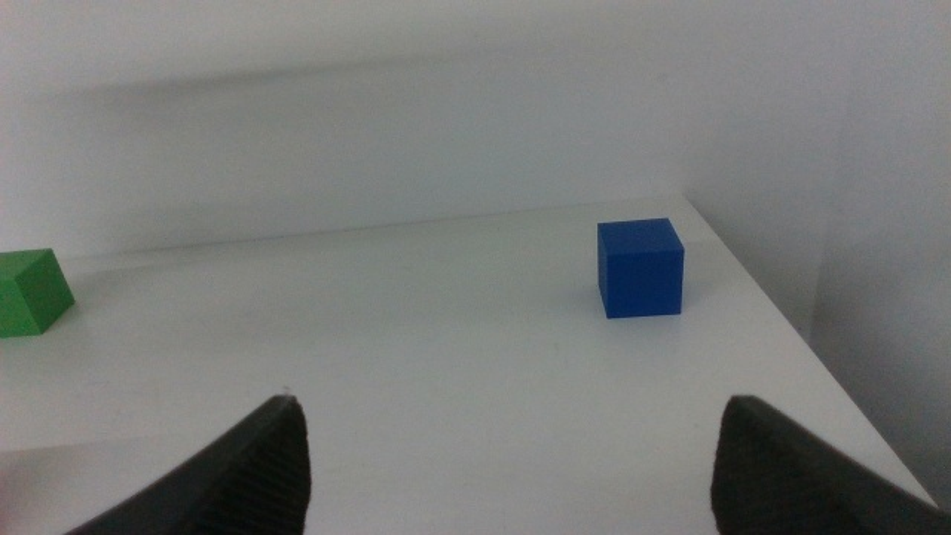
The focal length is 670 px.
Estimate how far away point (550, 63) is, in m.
0.582
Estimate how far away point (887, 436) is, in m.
0.583
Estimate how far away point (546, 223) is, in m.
0.621
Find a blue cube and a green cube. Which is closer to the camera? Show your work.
Blue cube: at (641, 268), depth ≈ 44.3 cm
Green cube: at (30, 292), depth ≈ 52.0 cm
Depths: 44.3 < 52.0
Closer: blue cube
